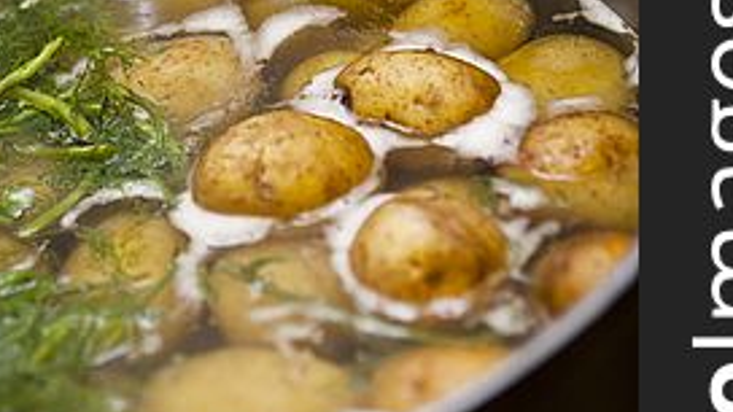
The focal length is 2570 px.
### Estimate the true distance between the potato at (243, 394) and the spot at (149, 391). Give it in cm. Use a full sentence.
As the crow flies, the potato at (243, 394) to the spot at (149, 391) is 3 centimeters.

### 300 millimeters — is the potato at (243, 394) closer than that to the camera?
No

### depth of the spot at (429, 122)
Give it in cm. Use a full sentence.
The range from the camera to the spot at (429, 122) is 77 centimeters.

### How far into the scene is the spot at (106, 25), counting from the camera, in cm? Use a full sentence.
The spot at (106, 25) has a depth from the camera of 86 centimeters.

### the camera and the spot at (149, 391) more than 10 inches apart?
Yes

